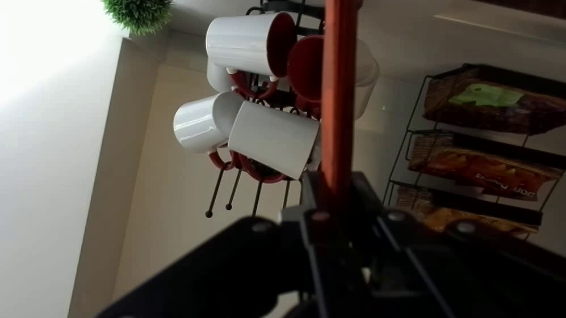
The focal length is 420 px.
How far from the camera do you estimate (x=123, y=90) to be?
1.053 m

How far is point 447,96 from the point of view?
41.53 inches

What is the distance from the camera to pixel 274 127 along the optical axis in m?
0.560

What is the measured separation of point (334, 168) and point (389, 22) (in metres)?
0.712

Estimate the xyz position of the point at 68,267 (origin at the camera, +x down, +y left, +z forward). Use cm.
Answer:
(27.0, 53.5, 101.0)

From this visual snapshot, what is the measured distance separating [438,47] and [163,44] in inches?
30.99

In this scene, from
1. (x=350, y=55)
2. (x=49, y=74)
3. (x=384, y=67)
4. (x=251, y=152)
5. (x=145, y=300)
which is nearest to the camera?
(x=145, y=300)

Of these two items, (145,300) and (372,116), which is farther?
(372,116)

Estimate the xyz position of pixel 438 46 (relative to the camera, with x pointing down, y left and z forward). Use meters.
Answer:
(-0.232, -0.317, 0.872)

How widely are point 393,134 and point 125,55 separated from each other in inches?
30.89

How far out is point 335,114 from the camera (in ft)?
0.462

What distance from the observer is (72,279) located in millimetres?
1011

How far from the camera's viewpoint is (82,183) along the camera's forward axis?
0.994 meters

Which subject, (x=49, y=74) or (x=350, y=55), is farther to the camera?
(x=49, y=74)

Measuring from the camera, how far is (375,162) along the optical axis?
1.279 meters

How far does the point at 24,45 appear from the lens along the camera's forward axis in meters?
0.967

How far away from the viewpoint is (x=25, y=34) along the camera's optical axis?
966 mm

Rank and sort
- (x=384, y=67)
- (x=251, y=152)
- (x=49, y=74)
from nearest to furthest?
(x=251, y=152)
(x=49, y=74)
(x=384, y=67)

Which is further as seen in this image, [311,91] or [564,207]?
[564,207]

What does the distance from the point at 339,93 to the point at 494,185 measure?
1.132 m

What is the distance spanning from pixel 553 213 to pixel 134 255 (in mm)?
1250

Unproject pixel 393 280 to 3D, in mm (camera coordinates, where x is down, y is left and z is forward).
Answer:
(33, -30, 115)

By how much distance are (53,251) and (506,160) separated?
112.3cm
